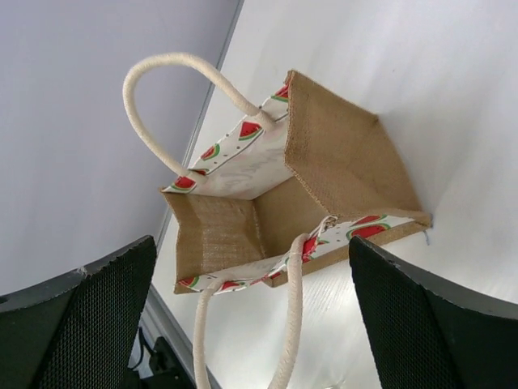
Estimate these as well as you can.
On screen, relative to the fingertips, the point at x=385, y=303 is lower.
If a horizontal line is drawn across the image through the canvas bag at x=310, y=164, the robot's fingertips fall below it.
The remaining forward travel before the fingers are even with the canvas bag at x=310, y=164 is 99 millimeters.
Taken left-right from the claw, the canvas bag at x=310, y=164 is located 44 millimeters right.
